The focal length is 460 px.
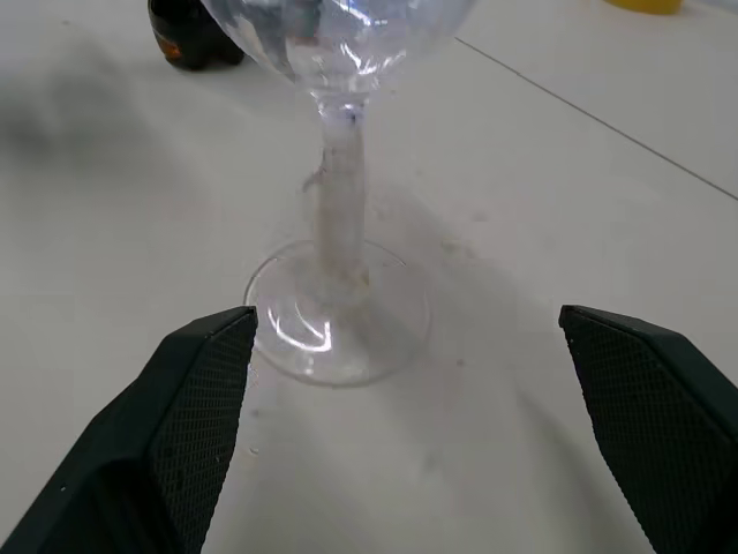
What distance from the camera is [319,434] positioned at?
13.9cm

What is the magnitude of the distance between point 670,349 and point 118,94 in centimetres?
30.5

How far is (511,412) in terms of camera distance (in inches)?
5.77

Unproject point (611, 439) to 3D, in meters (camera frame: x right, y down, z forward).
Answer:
(0.046, 0.030, 0.083)

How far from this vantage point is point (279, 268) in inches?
7.29

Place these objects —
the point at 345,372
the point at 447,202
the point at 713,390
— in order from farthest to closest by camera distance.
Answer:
the point at 447,202 > the point at 345,372 > the point at 713,390

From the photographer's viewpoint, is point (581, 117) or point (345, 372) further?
point (581, 117)

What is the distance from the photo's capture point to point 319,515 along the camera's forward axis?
0.122 metres

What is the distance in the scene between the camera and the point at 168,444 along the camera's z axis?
0.199ft

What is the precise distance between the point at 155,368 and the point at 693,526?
8.1 cm

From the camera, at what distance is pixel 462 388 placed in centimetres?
15.4

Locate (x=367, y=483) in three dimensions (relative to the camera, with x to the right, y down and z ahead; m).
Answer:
(0.001, 0.060, 0.130)

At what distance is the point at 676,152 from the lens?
0.275m

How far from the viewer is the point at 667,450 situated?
68mm

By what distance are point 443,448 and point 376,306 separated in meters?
0.059

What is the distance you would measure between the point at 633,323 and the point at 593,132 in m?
0.247

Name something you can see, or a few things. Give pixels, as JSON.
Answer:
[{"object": "glass", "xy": [338, 289]}]

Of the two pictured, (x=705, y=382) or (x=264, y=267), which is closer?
(x=705, y=382)
